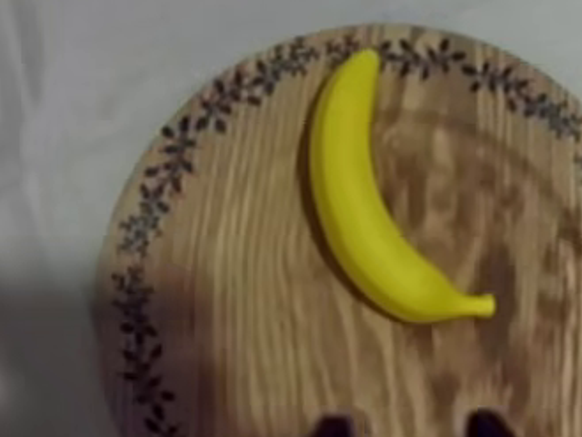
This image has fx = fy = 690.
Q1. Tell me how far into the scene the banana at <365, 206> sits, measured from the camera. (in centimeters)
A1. 37

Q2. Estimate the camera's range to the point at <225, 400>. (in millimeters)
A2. 374

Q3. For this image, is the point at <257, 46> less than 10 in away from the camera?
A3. No

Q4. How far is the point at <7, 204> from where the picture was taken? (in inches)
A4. 16

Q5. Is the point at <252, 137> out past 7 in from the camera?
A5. Yes

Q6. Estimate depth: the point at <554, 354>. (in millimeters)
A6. 382

